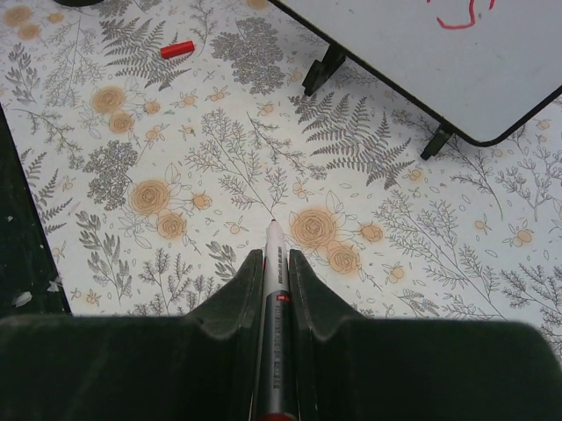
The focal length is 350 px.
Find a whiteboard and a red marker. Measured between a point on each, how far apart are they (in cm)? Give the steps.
Whiteboard: pixel (479, 60), depth ≈ 28.0 cm
Red marker: pixel (174, 50), depth ≈ 42.5 cm
Gap in the image plane ≈ 30.5 cm
Depth gap = 42.5 − 28.0 = 14.5 cm
Distance = √(gap in the image plane² + depth gap²) = √(30.5² + 14.5²) = 33.8 cm
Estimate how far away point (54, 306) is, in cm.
32.0
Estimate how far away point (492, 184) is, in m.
0.351
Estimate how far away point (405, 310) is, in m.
0.307
